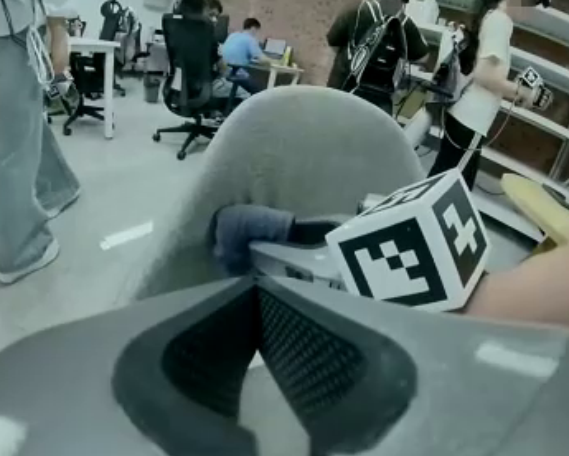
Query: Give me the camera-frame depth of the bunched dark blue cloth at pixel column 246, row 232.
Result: 0.9ft.
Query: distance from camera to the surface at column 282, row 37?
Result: 8.7ft.
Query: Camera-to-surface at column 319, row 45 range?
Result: 8.1ft.
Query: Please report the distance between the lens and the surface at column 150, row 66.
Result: 12.4ft.
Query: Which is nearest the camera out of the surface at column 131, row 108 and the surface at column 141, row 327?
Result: The surface at column 141, row 327.
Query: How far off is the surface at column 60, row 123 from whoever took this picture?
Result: 4.8ft.
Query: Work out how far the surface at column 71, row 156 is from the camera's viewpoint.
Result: 4.1ft.
